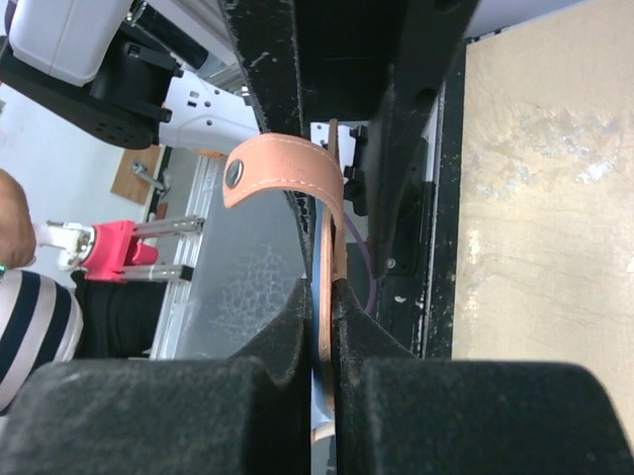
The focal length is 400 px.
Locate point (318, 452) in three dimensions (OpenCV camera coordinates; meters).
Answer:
(0.001, 0.283, 0.516)

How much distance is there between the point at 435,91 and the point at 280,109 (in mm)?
53

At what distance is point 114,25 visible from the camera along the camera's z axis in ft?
0.94

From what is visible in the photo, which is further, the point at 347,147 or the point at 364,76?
the point at 347,147

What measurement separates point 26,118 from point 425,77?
2737 mm

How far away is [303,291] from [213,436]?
95 millimetres

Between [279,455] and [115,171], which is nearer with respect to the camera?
[279,455]

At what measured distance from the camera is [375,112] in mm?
159

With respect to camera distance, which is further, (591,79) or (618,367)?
(591,79)

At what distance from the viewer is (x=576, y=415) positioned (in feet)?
0.10

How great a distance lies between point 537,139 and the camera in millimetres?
470

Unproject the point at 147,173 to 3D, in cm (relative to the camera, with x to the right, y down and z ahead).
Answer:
(-115.3, -43.6, 271.6)

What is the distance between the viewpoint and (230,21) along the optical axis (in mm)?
112

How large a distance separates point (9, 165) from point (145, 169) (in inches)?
29.38

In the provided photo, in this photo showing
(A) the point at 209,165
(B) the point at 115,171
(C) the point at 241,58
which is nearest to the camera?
(C) the point at 241,58

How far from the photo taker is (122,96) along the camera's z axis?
1.184 feet

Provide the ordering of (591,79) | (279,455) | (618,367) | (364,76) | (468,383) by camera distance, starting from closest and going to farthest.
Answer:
(468,383), (279,455), (364,76), (618,367), (591,79)

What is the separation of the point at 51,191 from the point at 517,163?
252.6cm

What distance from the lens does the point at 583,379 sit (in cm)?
3.3

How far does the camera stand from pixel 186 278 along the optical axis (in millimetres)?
814

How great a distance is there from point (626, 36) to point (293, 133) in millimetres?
506

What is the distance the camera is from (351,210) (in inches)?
23.52

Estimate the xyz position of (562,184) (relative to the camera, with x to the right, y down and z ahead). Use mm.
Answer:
(276, -60, 436)
